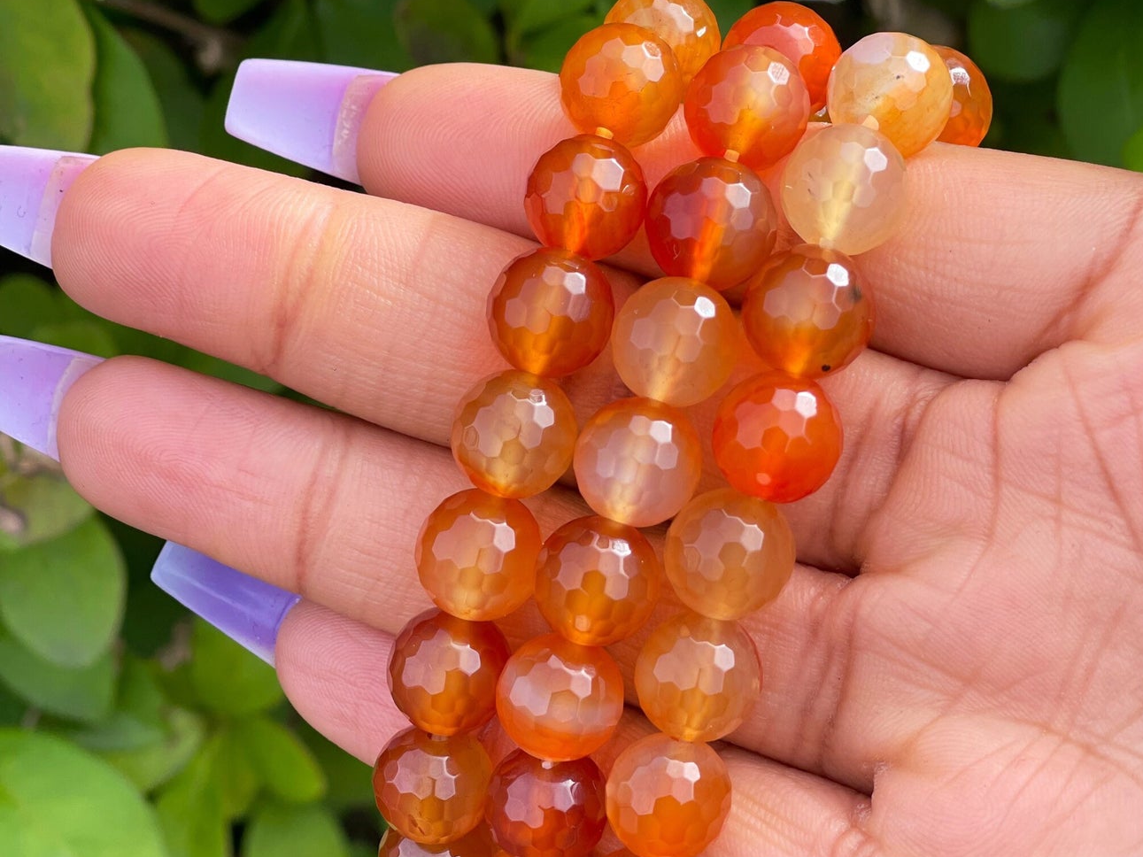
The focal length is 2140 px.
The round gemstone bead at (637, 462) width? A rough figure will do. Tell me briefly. Around 12 mm, I'd say.
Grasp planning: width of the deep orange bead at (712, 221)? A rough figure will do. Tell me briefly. Close to 12 mm.
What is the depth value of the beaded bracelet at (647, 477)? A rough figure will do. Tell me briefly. Looks like 206 mm.
